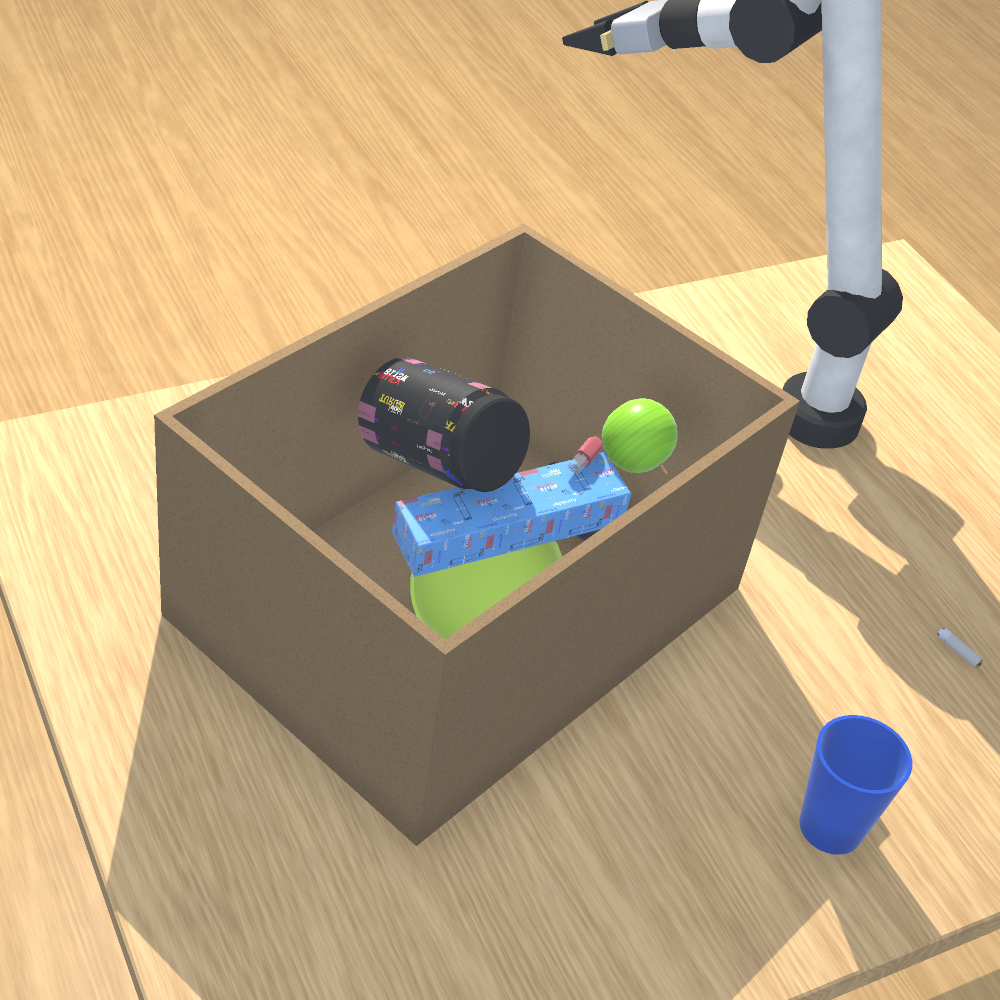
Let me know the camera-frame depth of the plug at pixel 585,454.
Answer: 131 cm
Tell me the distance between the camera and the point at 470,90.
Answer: 354 cm
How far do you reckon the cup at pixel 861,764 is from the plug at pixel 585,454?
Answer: 32 cm
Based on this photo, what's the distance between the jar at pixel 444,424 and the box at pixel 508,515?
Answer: 9 cm
